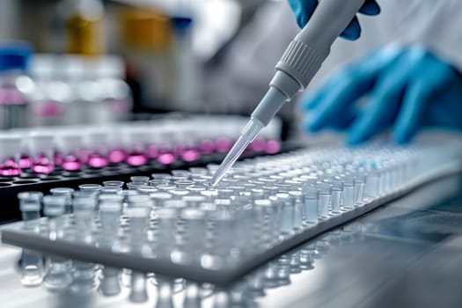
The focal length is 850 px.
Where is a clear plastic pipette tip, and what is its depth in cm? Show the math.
Position in the image: (238, 149)
Opposite edges: (211, 185), (258, 121)
Apparent size = √((258 - 211)² + (185 - 121)²) = 79 px
Physical size ≈ 3.8 cm
Distance from the camera = focal length · physical size / apparent size = 850 · 3.8 / 79 = 40.9 cm
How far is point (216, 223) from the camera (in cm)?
33.0
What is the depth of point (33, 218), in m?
0.364
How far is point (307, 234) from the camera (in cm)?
36.8
